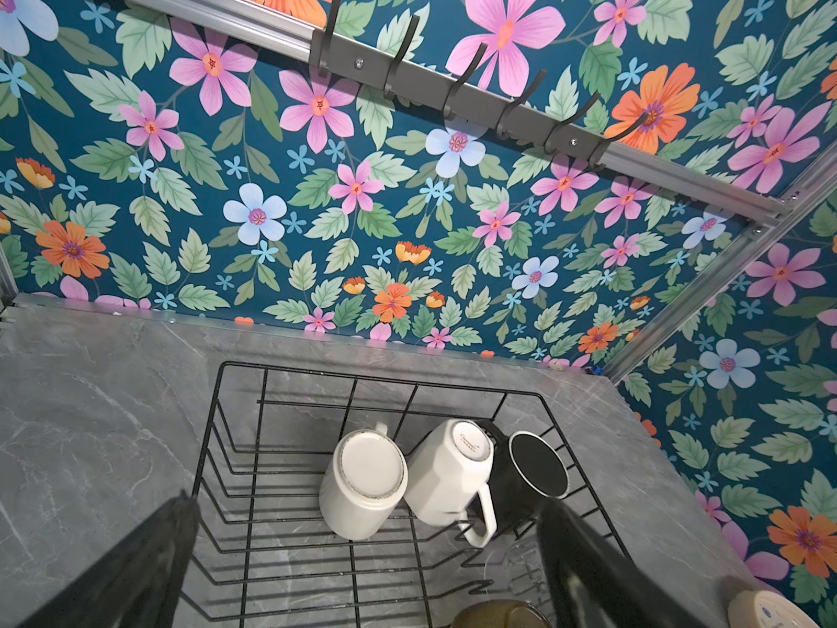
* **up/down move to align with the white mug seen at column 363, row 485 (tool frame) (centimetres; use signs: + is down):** 21
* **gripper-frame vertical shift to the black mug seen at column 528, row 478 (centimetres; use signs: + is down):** 24
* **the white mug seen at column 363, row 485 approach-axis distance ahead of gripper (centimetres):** 18
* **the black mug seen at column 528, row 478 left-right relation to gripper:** right
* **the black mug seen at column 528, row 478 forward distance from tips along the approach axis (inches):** 8
